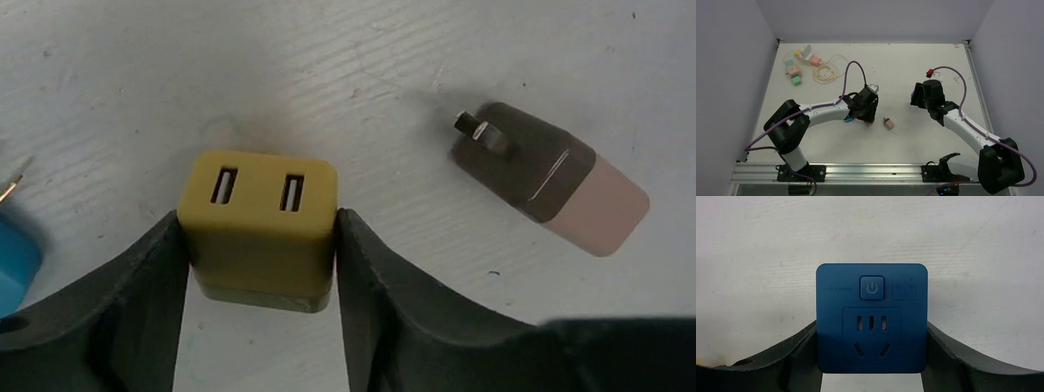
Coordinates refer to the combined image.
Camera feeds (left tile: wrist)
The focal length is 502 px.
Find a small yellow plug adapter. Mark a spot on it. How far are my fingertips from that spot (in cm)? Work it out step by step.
Where the fingertips would meet: at (265, 215), depth ≈ 14.8 cm
Small yellow plug adapter: at (258, 206), depth ≈ 13.0 cm
Forward = object depth − fingertip depth = 13.0 − 14.8 = -1.8 cm
Right of the fingertips ≈ -0.1 cm
Down from the fingertips ≈ -0.5 cm
Total distance = √(forward² + right² + down²) = √((-1.8)² + (-0.1)² + (-0.5)²) = 1.9 cm
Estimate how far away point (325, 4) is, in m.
0.154
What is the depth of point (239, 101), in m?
0.158
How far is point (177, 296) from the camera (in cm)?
12.3
